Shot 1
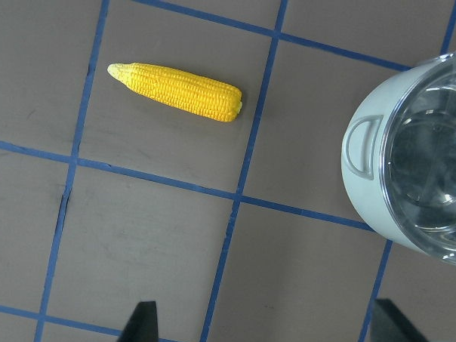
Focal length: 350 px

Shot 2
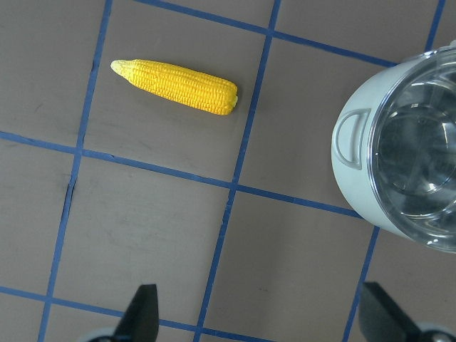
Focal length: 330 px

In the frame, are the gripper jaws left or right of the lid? left
